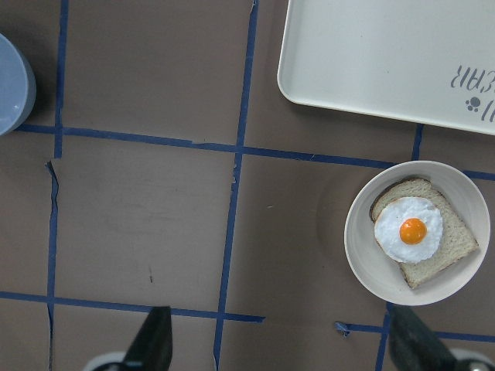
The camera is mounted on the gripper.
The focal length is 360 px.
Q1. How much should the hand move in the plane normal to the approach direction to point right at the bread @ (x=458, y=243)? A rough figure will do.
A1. Move the gripper 27 cm to the right and 5 cm down.

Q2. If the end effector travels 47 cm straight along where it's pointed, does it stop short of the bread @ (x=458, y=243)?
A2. no

